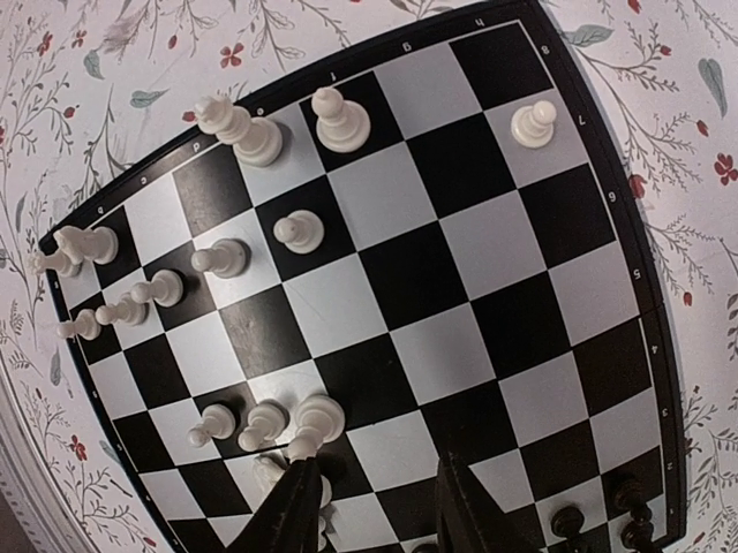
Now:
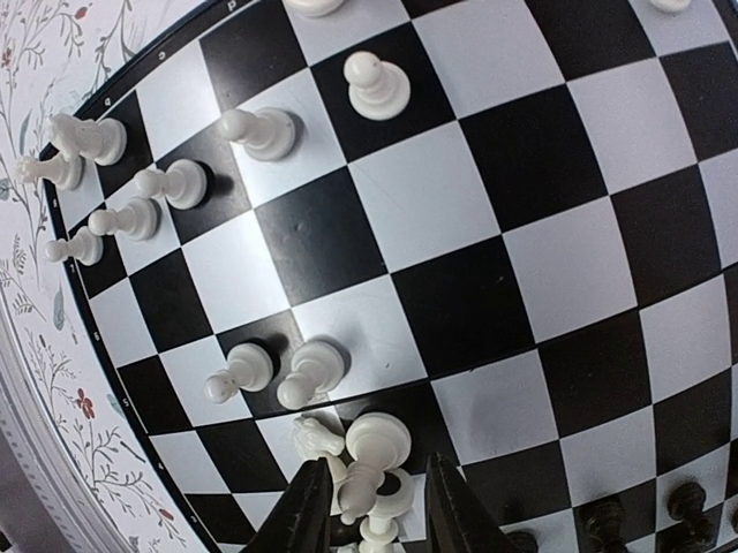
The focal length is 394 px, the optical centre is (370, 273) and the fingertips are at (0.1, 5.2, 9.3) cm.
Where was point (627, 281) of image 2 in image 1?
[486, 361]
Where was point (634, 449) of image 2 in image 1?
[509, 481]
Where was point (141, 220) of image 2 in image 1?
[134, 312]
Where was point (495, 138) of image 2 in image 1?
[384, 264]
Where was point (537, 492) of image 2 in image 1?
[435, 513]
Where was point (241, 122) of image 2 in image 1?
[207, 260]
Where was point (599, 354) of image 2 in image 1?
[468, 412]
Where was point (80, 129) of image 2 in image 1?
[82, 239]
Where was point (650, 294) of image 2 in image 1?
[507, 369]
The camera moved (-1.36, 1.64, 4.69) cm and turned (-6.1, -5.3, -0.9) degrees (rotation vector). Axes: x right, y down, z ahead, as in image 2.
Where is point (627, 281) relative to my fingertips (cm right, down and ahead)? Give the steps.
Match in image 1: (486, 361)
Lens distortion: too large to triangulate
Estimated depth ~ 9.1 cm
Right of the camera ~ 6.9 cm
Down from the camera ~ 0.2 cm
From the fingertips = (right, down, depth) - fingertips = (6.9, 0.2, 9.1) - (0.1, 5.2, 9.3) = (6.8, -5.0, -0.2) cm
Is that point where the fingertips would close? no
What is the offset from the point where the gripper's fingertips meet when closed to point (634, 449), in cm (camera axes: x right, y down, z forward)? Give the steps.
Match in image 1: (509, 481)
Lens distortion: too large to triangulate
Estimated depth ~ 9.7 cm
Right of the camera ~ 8.4 cm
Down from the camera ~ 5.6 cm
From the fingertips = (right, down, depth) - fingertips = (8.4, 5.6, 9.7) - (0.1, 5.2, 9.3) = (8.3, 0.4, 0.4) cm
Is that point where the fingertips would close? no
